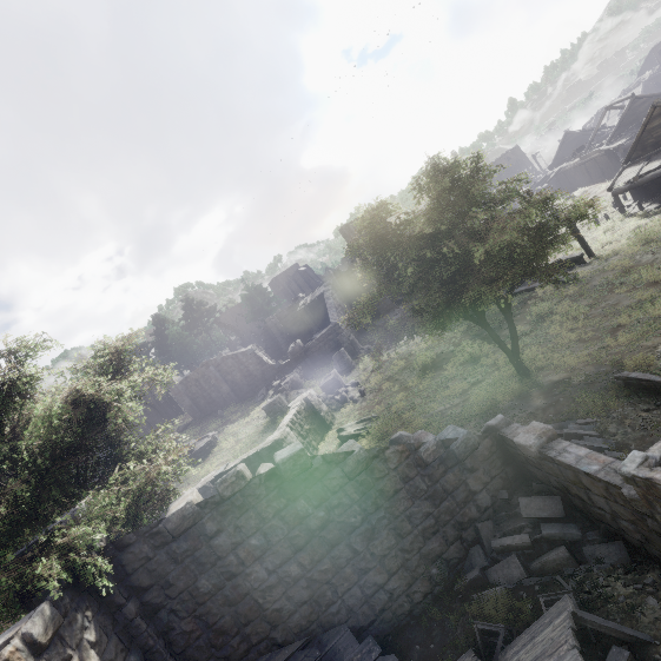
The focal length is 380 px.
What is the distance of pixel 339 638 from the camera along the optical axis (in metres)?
8.25

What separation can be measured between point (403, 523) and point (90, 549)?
637 cm

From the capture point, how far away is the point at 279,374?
39752 millimetres

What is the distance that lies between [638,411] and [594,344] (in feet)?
17.0

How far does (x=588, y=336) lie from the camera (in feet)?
53.7

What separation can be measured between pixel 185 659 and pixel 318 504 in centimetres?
390

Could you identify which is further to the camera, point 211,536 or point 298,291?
point 298,291

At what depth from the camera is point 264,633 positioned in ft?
26.7

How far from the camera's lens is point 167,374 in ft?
41.7

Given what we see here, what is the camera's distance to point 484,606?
26.4 feet

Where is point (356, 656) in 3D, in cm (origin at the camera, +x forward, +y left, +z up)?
(790, -54, -675)

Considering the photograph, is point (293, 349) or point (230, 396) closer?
point (293, 349)

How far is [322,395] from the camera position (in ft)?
81.2

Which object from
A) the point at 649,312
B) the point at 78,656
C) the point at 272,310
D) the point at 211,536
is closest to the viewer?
the point at 78,656

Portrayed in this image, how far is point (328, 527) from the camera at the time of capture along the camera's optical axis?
8545mm

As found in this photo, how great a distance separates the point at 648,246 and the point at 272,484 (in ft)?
76.5

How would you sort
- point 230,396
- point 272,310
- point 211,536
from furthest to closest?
point 272,310 → point 230,396 → point 211,536

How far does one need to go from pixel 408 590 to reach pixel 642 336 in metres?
12.6

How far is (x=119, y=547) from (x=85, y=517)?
0.99 metres

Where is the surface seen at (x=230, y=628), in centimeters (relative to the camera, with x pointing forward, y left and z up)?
(801, 209, -622)

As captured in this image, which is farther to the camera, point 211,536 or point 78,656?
point 211,536

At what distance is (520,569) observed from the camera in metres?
8.26

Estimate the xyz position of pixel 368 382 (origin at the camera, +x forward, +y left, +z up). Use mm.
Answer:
(25521, -2564, -3496)
